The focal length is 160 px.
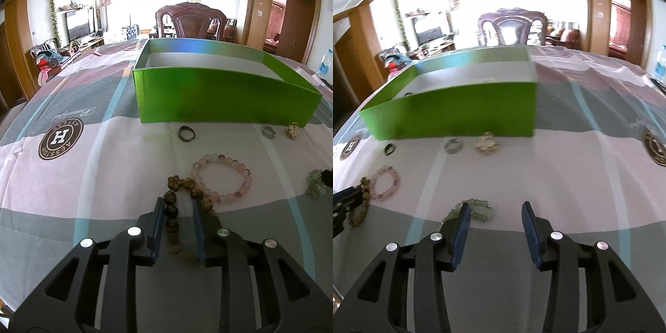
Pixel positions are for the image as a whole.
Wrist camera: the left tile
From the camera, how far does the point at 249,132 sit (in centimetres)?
18.2

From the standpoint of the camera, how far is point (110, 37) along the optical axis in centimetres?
318.4

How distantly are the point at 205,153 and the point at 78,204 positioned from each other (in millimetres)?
141

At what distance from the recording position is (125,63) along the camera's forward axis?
1.114 ft

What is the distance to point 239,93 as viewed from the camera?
0.15m

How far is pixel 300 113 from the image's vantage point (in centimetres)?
16.7

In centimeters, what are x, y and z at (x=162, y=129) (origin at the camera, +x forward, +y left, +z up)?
(18.5, 0.4, 4.4)

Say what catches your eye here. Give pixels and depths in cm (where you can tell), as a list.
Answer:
- silver ring [268,132]
- counter [49,192]: 13.9 cm
- gold charm [292,130]: 17.0 cm
- pink bead bracelet [222,177]
- dark ring [186,133]
- round brown badge [60,138]: 18.6 cm

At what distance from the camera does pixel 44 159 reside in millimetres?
166

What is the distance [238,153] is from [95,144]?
0.17m

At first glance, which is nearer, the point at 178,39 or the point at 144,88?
the point at 144,88

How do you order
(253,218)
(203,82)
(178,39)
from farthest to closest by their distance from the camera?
1. (178,39)
2. (203,82)
3. (253,218)

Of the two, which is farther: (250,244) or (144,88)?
(144,88)

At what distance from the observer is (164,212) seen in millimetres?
123

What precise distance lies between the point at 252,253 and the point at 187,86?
15.6cm

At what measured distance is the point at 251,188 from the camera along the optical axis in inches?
5.42

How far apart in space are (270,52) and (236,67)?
4194 millimetres

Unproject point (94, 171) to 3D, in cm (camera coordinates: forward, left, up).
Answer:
(15.4, 7.6, -0.5)
